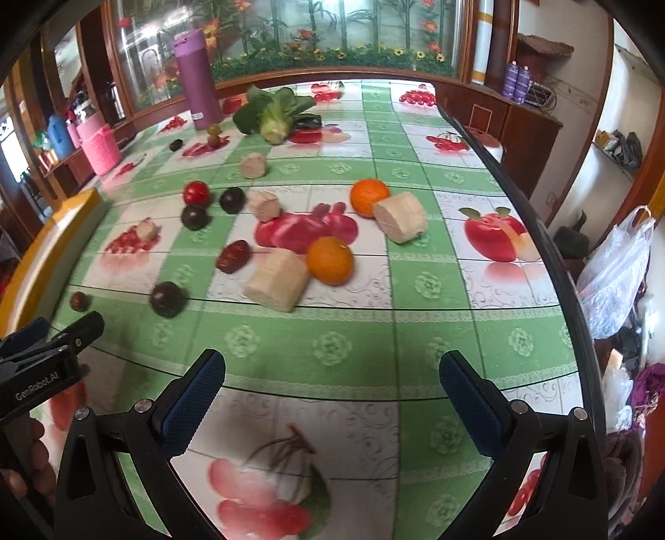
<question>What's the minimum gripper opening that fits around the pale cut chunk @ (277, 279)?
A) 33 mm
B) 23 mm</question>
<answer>A) 33 mm</answer>
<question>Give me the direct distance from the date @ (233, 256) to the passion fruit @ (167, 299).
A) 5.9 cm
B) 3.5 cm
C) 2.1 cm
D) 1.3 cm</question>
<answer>A) 5.9 cm</answer>
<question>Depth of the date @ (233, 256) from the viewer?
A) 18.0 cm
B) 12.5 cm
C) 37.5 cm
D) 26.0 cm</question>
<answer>A) 18.0 cm</answer>
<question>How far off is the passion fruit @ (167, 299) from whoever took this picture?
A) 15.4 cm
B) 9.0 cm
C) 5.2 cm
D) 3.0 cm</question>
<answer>A) 15.4 cm</answer>
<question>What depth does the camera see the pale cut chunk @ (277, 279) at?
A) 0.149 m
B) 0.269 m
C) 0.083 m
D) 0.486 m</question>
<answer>A) 0.149 m</answer>
